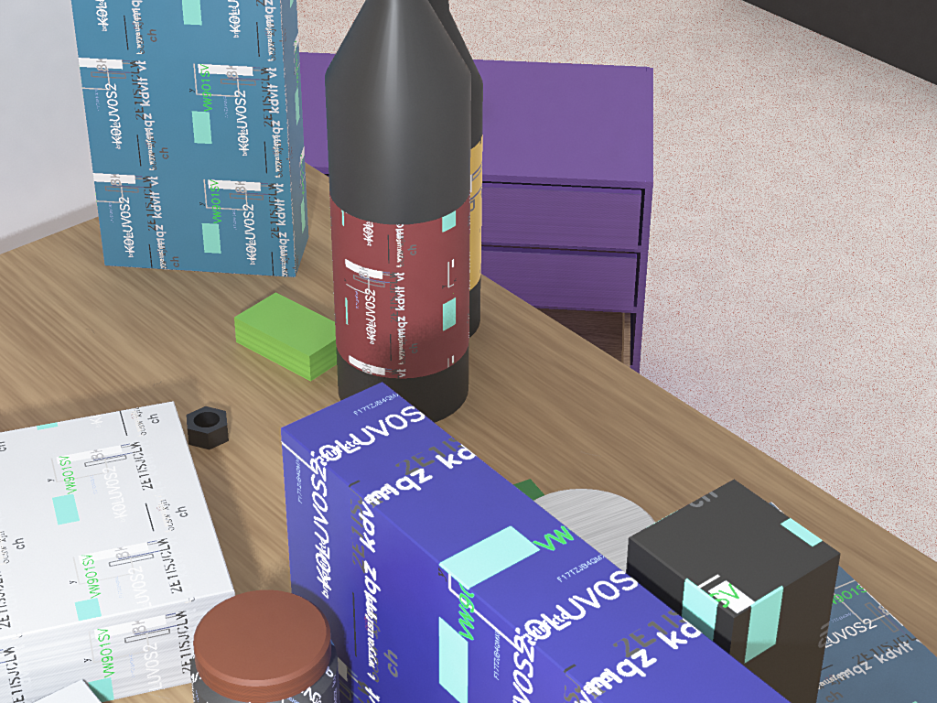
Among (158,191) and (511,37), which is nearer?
(158,191)

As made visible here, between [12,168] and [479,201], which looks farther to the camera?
[12,168]

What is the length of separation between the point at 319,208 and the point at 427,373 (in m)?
0.292

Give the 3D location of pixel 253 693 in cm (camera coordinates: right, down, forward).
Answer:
(-10.0, 15.9, 86.2)

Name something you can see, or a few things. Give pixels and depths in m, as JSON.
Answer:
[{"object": "jar", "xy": [264, 652], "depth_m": 0.875}, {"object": "nut", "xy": [207, 427], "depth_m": 1.185}]

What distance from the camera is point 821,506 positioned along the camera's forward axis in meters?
1.146

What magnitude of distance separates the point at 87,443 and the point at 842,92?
268.1cm

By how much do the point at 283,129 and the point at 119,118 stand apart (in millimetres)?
116

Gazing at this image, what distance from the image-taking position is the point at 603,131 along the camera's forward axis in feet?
7.913

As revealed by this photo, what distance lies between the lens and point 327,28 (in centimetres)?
375.8

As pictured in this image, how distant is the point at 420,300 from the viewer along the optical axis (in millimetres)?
1153

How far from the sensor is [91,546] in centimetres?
101.9

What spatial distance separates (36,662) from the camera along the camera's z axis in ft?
3.201

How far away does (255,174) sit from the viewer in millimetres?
1307

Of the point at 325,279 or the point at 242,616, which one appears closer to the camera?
the point at 242,616

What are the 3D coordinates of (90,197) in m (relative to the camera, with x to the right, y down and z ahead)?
(-0.314, -0.128, 1.533)

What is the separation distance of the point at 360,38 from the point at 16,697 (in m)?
0.418

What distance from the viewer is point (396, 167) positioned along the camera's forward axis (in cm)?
109.6
